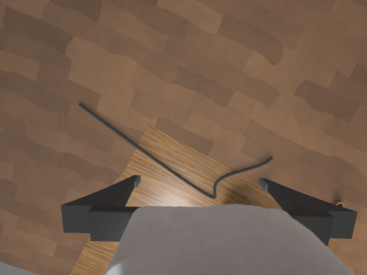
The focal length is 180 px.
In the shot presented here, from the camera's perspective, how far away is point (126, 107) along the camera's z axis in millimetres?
302

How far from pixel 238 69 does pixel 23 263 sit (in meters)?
0.556

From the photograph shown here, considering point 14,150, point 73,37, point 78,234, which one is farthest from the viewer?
point 78,234

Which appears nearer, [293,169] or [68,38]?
[68,38]

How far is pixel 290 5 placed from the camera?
0.895 feet

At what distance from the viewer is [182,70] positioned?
0.954 feet

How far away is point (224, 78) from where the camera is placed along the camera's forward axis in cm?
29.4

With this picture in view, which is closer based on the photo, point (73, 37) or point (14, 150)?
point (73, 37)

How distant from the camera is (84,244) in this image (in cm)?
35.8

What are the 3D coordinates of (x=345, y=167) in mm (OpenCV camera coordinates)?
(295, 55, 329)

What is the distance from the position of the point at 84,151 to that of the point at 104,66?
14.9 centimetres

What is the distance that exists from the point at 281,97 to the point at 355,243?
343 millimetres

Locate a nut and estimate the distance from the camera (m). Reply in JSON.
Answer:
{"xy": [339, 202], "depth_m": 0.335}

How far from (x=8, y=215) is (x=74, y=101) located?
0.261m

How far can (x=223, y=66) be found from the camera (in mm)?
290

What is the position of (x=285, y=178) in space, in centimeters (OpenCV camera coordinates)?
(18.9, 7.6, 33.3)

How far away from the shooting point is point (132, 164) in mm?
324

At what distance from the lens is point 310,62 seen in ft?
0.952
